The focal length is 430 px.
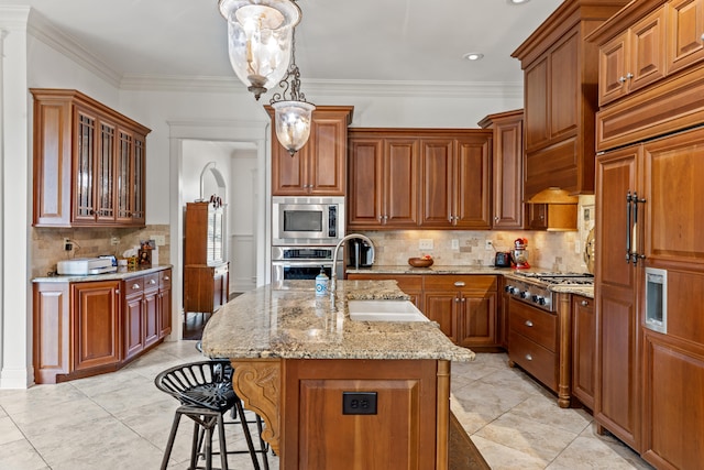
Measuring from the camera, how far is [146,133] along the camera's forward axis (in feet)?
16.1

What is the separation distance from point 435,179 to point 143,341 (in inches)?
136

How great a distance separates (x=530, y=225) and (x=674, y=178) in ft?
7.72

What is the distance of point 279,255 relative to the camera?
4527 mm

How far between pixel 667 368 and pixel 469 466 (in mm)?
1110

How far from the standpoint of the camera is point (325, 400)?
1.56m

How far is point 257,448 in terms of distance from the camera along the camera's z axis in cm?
252

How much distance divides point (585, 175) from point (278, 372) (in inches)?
99.6

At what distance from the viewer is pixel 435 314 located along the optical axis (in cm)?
445

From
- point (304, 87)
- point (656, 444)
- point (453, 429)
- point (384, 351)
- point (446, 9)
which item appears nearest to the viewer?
point (384, 351)

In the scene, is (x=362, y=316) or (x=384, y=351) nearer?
(x=384, y=351)

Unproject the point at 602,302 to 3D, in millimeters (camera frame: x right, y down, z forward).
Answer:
(1540, 413, 2660)

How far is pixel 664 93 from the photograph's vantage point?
213cm

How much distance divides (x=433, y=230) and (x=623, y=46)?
9.18 ft

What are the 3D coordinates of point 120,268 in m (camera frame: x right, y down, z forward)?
(-2.30, 0.33, 4.30)

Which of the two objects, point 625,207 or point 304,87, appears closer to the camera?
point 625,207

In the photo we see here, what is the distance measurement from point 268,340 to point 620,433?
2.15 meters

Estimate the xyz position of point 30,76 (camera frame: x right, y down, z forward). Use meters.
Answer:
(-2.65, -1.30, 3.56)

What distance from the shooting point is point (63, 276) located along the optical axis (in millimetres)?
3652

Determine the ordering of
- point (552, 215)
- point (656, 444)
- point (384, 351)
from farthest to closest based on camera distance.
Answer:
point (552, 215) → point (656, 444) → point (384, 351)

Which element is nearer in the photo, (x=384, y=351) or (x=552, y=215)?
(x=384, y=351)

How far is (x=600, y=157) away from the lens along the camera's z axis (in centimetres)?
266

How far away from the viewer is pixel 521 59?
3863 millimetres
